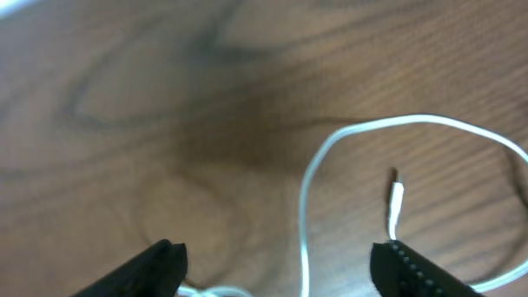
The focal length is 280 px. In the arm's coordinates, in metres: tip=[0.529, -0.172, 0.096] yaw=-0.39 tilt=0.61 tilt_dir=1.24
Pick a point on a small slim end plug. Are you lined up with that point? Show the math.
Small slim end plug: pixel (395, 204)
Spot straight below the gripper: (284, 228)
Offset right in the image: about 0.074 m
Offset up in the image: about 0.016 m
Image right, in the arm's axes = (cos(yaw), sin(yaw)) = (cos(-0.39), sin(-0.39)) = (0.925, -0.380)
Image up, in the arm's axes = (-sin(yaw), cos(yaw)) = (0.380, 0.925)
Move = offset right * image right + offset up * image up = 0.074 * (0.925, -0.380) + 0.016 * (0.380, 0.925) = (0.075, -0.013) m
Target = tip + move = (0.529, -0.172) + (0.075, -0.013) = (0.604, -0.185) m
Length of the move = sqrt(0.075^2 + (-0.013)^2) = 0.076 m
Lined up (within 0.02 m)? 0.076 >= 0.02, so no
